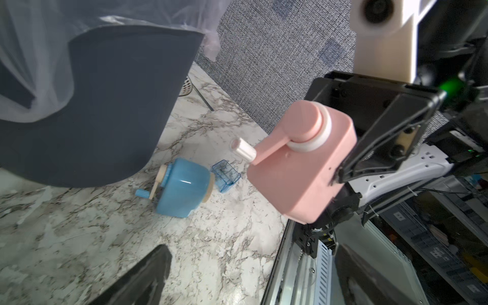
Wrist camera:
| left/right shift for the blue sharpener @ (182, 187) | left 9.2 cm |
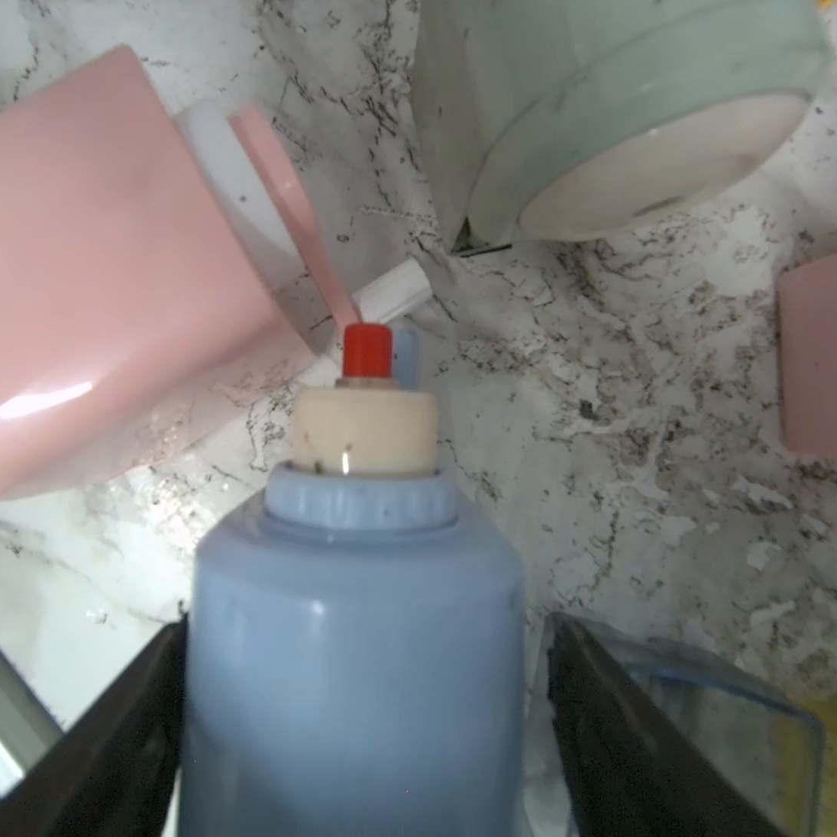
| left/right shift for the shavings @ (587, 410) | right 6.3 cm |
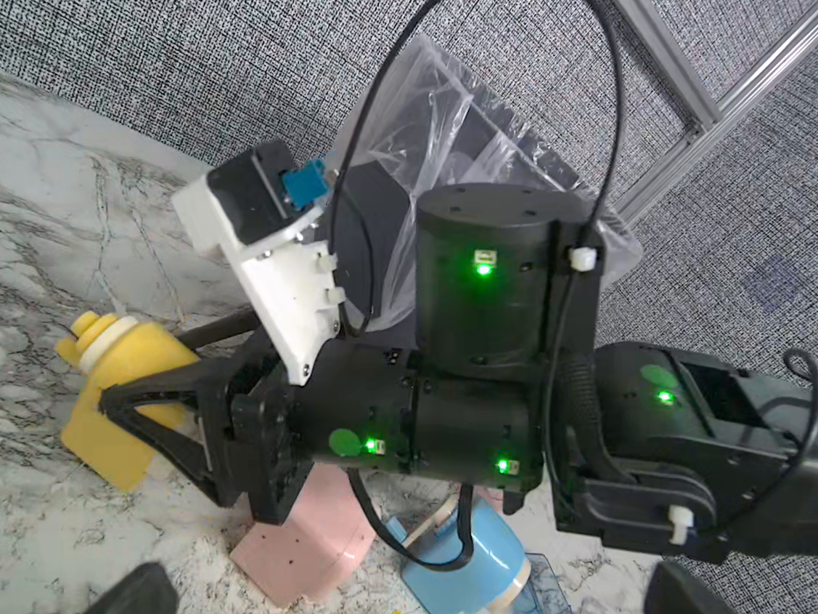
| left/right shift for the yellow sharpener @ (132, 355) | left 13.3 cm |
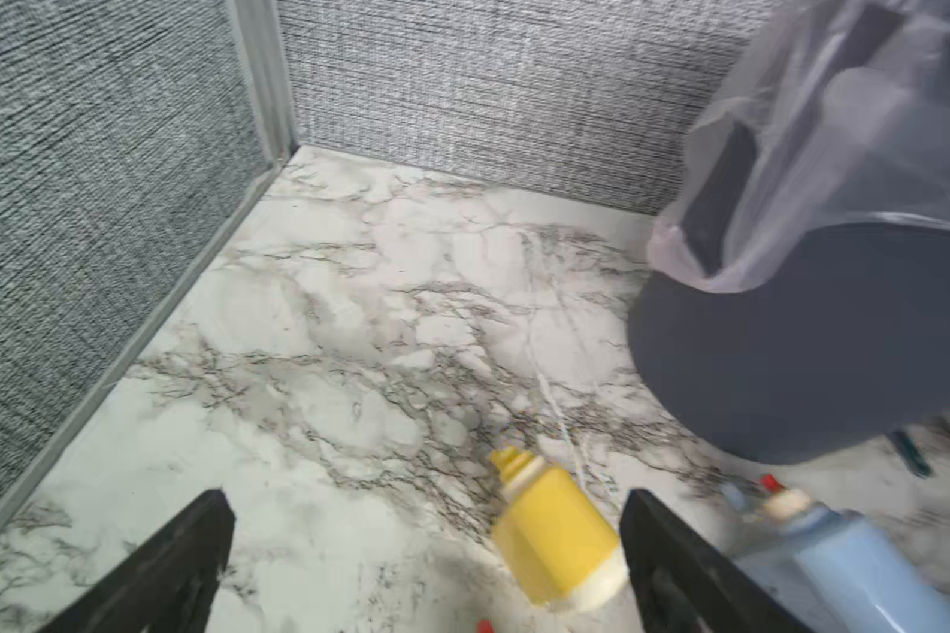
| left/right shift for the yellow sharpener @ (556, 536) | right 7.5 cm |
